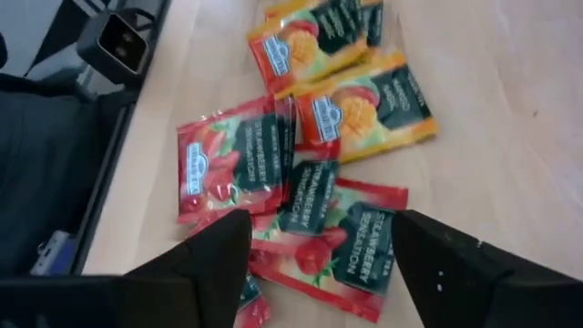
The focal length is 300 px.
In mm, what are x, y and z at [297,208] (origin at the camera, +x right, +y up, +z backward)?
(2, -23, -161)

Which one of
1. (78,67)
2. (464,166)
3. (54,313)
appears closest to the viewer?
(54,313)

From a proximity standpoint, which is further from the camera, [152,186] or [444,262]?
[152,186]

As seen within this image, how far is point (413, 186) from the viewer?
0.511ft

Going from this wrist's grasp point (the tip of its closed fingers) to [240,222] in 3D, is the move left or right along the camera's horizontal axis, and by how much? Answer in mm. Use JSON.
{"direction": "left", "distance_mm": 27}

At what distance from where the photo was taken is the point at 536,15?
0.572 feet

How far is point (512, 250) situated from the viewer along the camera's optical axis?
13.0cm

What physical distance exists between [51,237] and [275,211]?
0.507 meters

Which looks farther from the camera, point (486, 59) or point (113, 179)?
point (113, 179)

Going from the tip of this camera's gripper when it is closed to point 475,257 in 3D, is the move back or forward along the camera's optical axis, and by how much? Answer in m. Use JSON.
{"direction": "back", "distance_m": 0.042}

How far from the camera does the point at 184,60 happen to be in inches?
10.80

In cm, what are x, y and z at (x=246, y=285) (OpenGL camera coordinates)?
(-2.5, -6.5, -15.8)

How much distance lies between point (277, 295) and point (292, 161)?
7.3 centimetres

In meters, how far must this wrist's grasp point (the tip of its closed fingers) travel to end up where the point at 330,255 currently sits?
0.052

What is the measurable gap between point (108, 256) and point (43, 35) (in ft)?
6.566

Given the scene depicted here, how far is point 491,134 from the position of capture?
0.154 meters

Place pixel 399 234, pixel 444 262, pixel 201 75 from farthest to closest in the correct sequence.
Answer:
pixel 201 75 → pixel 399 234 → pixel 444 262

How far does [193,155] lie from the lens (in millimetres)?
188

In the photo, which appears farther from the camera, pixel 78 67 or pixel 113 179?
pixel 78 67

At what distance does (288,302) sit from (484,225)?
102mm

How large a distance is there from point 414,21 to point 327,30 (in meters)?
0.060

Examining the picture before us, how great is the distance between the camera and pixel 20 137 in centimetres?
48.3

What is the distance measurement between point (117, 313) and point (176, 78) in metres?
0.263

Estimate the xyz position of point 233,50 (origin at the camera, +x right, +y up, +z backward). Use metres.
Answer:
(-0.052, 0.099, -0.257)

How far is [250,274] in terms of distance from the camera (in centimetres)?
16.0

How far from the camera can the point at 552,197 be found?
0.133 meters

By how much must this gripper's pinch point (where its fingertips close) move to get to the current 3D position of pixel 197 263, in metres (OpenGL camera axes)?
(-0.031, -0.003, 0.045)
